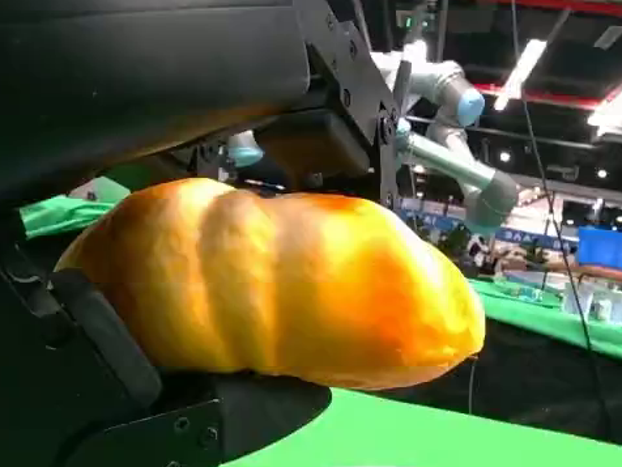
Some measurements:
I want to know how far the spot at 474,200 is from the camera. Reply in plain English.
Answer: 1.63 meters or so.
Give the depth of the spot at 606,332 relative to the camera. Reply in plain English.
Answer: I'd say 0.86 meters.
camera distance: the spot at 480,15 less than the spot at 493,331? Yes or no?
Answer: No
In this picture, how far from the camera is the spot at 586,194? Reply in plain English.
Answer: It's about 5.77 meters away.
